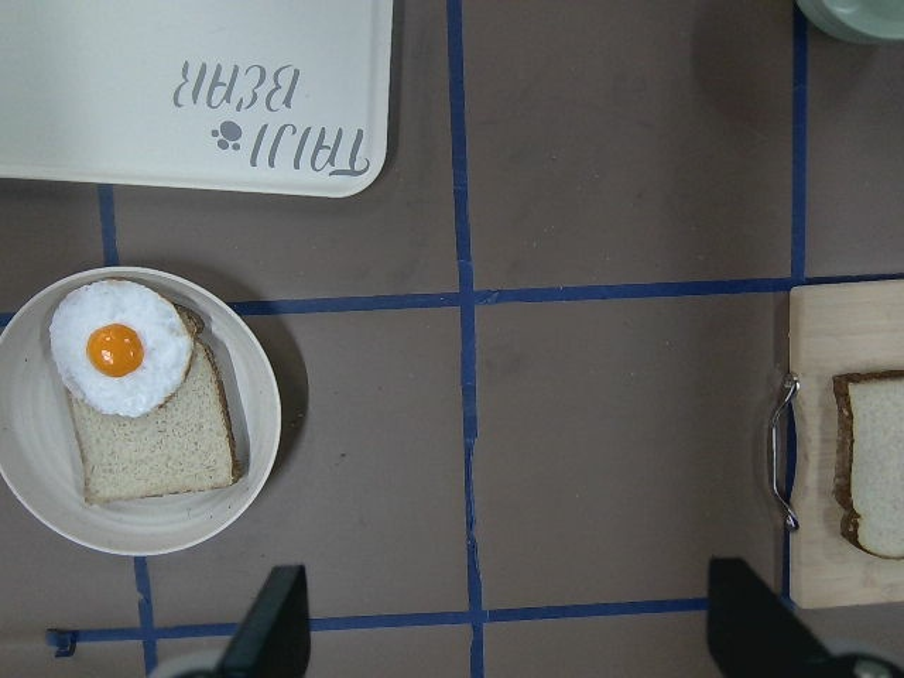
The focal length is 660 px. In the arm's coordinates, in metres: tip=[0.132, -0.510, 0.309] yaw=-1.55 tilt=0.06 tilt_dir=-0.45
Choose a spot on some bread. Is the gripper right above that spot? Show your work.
Bread: at (870, 399)
Spot straight below the gripper: (461, 395)
Gap right in the image: about 0.280 m
Gap up in the image: about -0.007 m
Image right, in the arm's axes = (cos(yaw), sin(yaw)) = (cos(-1.55), sin(-1.55)) = (0.021, -1.000)
Image up, in the arm's axes = (-sin(yaw), cos(yaw)) = (1.000, 0.021)
Move = gap right * image right + gap up * image up = 0.280 * (0.021, -1.000) + (-0.007) * (1.000, 0.021) = (-0.001, -0.280) m
New position = tip + move = (0.132, -0.510) + (-0.001, -0.280) = (0.131, -0.790) m
Distance to move = sqrt((-0.001)^2 + (-0.280)^2) = 0.280 m
Lined up (within 0.02 m)? 0.280 >= 0.02, so no
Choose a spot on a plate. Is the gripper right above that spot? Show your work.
Plate: at (38, 448)
Spot straight below the gripper: (461, 395)
Gap right in the image: about -0.298 m
Gap up in the image: about -0.028 m
Image right, in the arm's axes = (cos(yaw), sin(yaw)) = (cos(-1.55), sin(-1.55)) = (0.021, -1.000)
Image up, in the arm's axes = (-sin(yaw), cos(yaw)) = (1.000, 0.021)
Move = gap right * image right + gap up * image up = -0.298 * (0.021, -1.000) + (-0.028) * (1.000, 0.021) = (-0.034, 0.297) m
New position = tip + move = (0.132, -0.510) + (-0.034, 0.297) = (0.098, -0.213) m
Distance to move = sqrt((-0.034)^2 + 0.297^2) = 0.299 m
Lined up (within 0.02 m)? 0.299 >= 0.02, so no
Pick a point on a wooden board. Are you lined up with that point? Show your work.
Wooden board: at (845, 325)
Spot straight below the gripper: (461, 395)
Gap right in the image: about 0.268 m
Gap up in the image: about 0.043 m
Image right, in the arm's axes = (cos(yaw), sin(yaw)) = (cos(-1.55), sin(-1.55)) = (0.021, -1.000)
Image up, in the arm's axes = (-sin(yaw), cos(yaw)) = (1.000, 0.021)
Move = gap right * image right + gap up * image up = 0.268 * (0.021, -1.000) + 0.043 * (1.000, 0.021) = (0.049, -0.267) m
New position = tip + move = (0.132, -0.510) + (0.049, -0.267) = (0.181, -0.777) m
Distance to move = sqrt(0.049^2 + (-0.267)^2) = 0.271 m
Lined up (within 0.02 m)? 0.271 >= 0.02, so no
